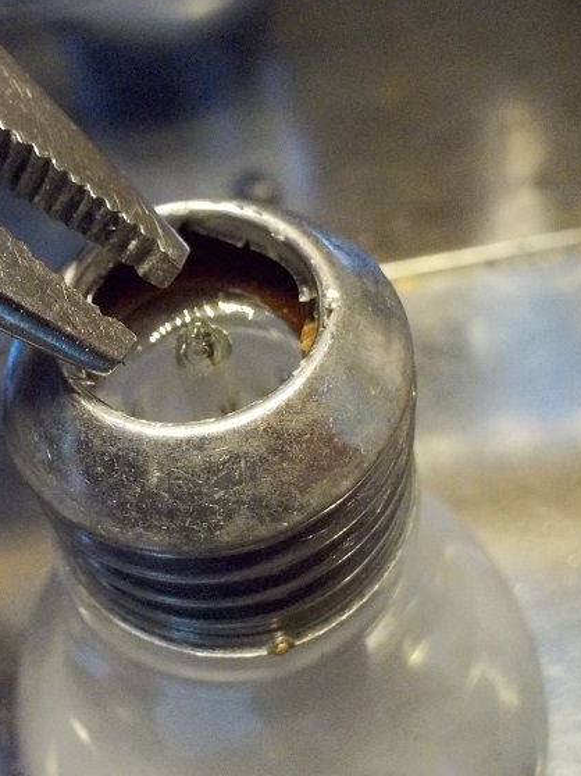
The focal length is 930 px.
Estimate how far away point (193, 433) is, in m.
0.05
